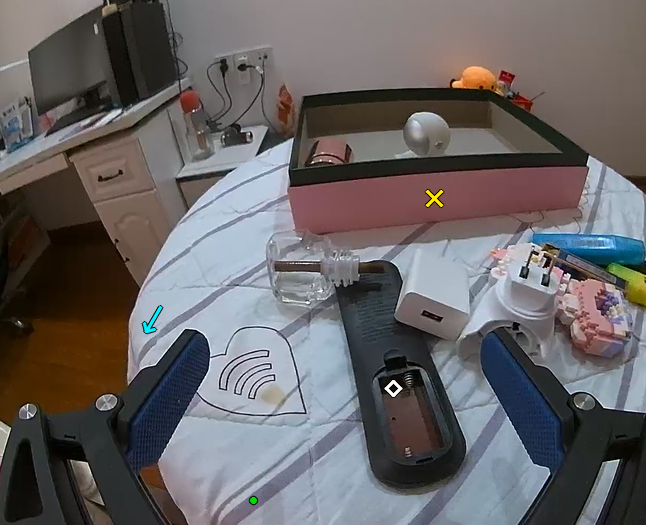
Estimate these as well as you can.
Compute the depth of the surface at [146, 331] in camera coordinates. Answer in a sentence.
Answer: The surface at [146, 331] lies at roughly 20.8 cm from the camera.
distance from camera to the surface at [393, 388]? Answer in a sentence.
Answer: The z-distance from the camera to the surface at [393, 388] is 15.3 cm.
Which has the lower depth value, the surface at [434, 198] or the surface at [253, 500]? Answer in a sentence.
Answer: Between the surface at [434, 198] and the surface at [253, 500], the one more in the foreground is the surface at [253, 500].
